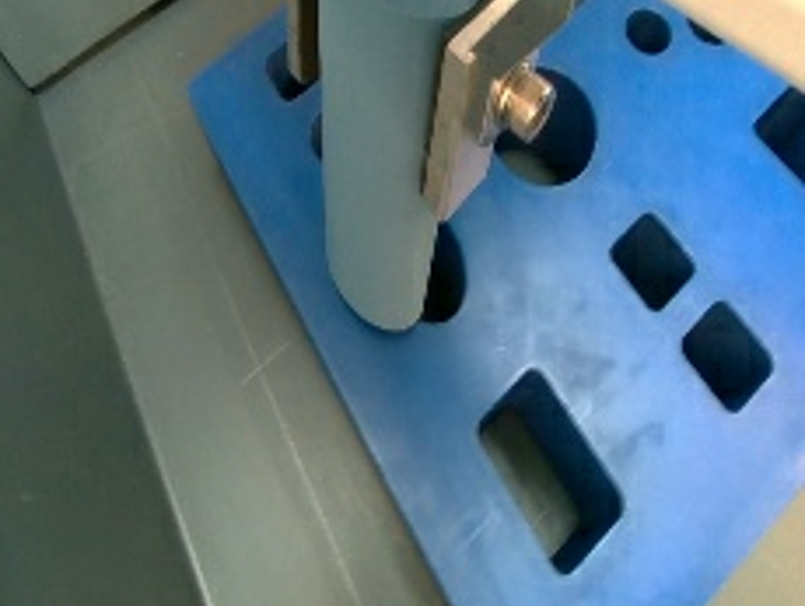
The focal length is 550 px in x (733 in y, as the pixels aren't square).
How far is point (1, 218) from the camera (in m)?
0.234
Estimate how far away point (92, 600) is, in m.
0.178
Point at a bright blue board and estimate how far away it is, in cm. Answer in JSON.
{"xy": [698, 481], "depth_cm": 17.1}
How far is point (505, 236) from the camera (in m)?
0.204
